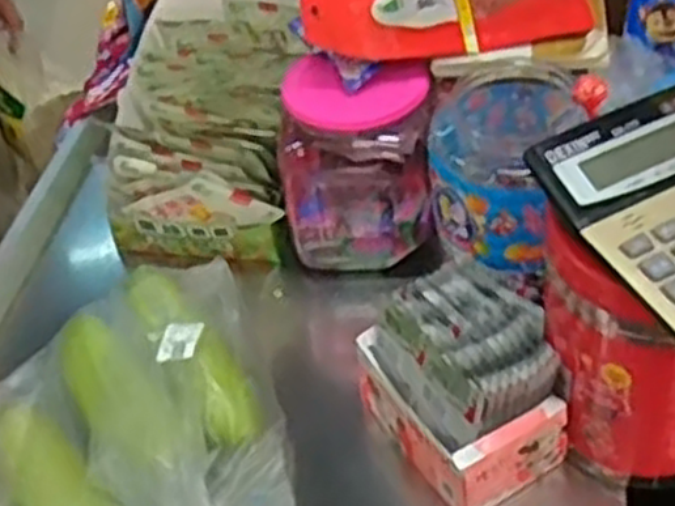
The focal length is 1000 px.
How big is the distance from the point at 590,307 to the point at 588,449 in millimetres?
137

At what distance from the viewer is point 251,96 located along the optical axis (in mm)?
897

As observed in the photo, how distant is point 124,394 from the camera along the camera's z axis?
2.361ft

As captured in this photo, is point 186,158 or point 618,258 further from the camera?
point 186,158

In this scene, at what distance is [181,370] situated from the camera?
72.1cm

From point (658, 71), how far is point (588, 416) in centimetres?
29.0

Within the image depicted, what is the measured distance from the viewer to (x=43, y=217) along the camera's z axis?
982mm

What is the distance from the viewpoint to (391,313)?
0.696 m

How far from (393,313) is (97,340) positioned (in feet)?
0.782

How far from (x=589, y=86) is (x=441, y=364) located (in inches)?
8.00

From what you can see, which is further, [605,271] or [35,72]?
[35,72]

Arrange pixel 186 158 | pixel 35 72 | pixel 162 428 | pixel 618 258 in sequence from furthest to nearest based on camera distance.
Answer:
pixel 35 72 → pixel 186 158 → pixel 162 428 → pixel 618 258

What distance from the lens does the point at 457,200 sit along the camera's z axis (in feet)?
2.308

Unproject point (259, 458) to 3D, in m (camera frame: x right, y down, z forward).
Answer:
(-0.055, 0.144, 0.700)

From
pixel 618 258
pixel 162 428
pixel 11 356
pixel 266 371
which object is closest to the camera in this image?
pixel 618 258

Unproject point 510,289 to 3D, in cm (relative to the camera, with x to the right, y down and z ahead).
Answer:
(12.2, 2.6, 69.3)

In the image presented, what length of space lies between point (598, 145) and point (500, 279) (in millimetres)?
140

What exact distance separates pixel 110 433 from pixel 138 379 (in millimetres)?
51

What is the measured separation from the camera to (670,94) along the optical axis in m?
0.618

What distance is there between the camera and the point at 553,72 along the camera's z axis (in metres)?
0.700

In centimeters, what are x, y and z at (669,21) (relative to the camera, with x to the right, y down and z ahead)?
(25.9, -18.1, 77.1)

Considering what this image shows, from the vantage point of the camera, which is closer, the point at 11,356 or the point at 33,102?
the point at 11,356

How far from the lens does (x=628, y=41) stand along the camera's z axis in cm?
78.8
